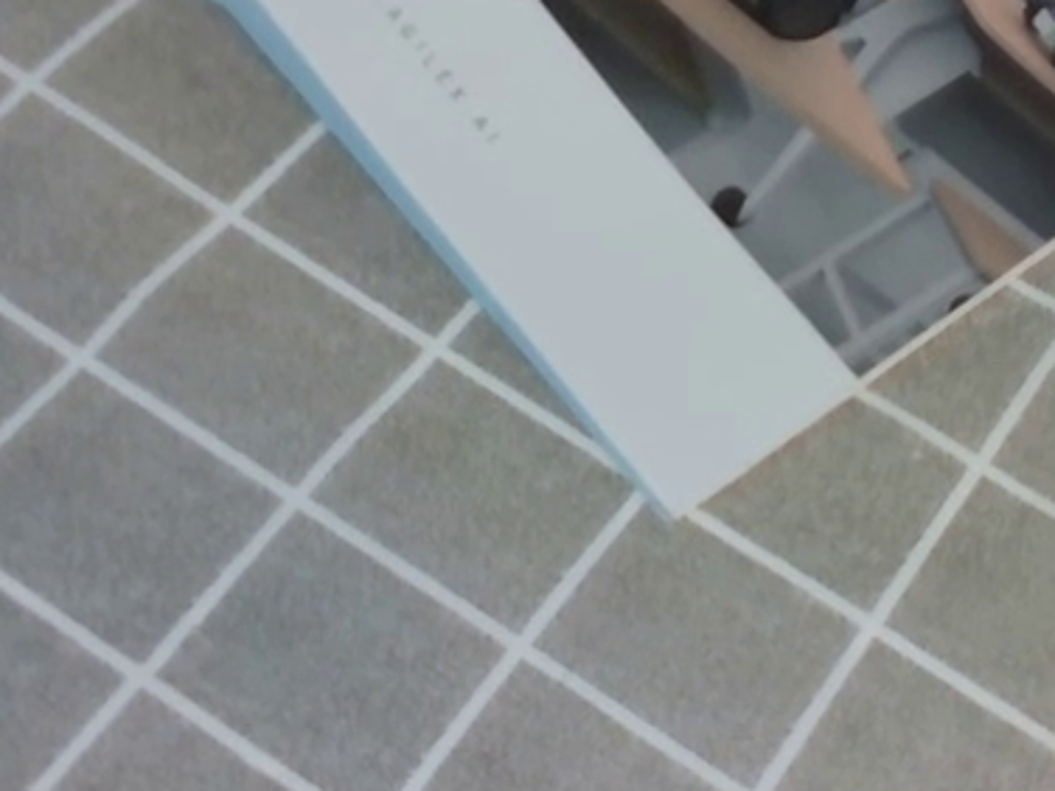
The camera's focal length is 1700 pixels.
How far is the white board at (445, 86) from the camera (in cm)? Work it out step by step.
Physical span ≈ 4.8 cm
Endpoints: (360, 159), (539, 6)
Apparent span = √((539 - 360)² + (159 - 6)²) = 235 px
Distance = focal length × physical span / apparent span = 1700 × 4.8 / 235 = 34.7 cm
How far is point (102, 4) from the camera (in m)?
0.335
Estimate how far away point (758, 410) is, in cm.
31.5
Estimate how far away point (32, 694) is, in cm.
28.0
